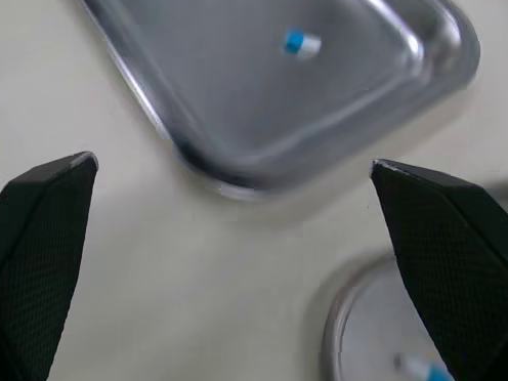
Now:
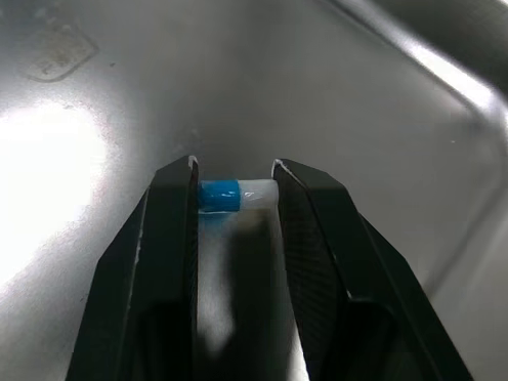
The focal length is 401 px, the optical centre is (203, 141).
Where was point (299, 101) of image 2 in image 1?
[326, 20]
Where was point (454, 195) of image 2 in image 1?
[390, 77]
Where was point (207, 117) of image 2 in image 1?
[281, 14]
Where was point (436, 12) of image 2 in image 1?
out of view
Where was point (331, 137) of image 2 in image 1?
[337, 38]
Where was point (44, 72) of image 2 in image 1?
out of view
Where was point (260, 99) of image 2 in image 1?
[307, 14]
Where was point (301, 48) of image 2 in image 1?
[334, 0]
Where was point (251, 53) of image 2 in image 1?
out of view
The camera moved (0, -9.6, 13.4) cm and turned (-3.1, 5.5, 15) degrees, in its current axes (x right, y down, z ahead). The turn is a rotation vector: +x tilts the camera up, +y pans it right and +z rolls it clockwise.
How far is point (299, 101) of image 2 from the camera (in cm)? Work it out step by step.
In image 1: (326, 20)
Lens distortion: small
With the camera's turn undone = (326, 20) rotated by (3.1, -5.5, -15) degrees = (249, -24)
Parallax in y = -24 - 101 = -125 px
Pixels from centre = -24 - 141 = -165 px
Depth = (focal length * move down - pixels from centre * move ahead) / parallax = (401 * (-9.6) - (-165) * 13.4) / (-125) = (-3849.6 - (-2211)) / (-125) = -1638.6 / (-125) = 13.1 cm
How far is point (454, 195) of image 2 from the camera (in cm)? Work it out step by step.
In image 1: (390, 77)
Lens distortion: small
With the camera's turn undone = (390, 77) rotated by (3.1, -5.5, -15) degrees = (323, 17)
Parallax in y = 17 - 195 = -178 px
Pixels from centre = 17 - 141 = -124 px
Depth = (focal length * move down - pixels from centre * move ahead) / parallax = (401 * (-9.6) - (-124) * 13.4) / (-178) = (-3849.6 - (-1661.6)) / (-178) = -2188 / (-178) = 12.3 cm
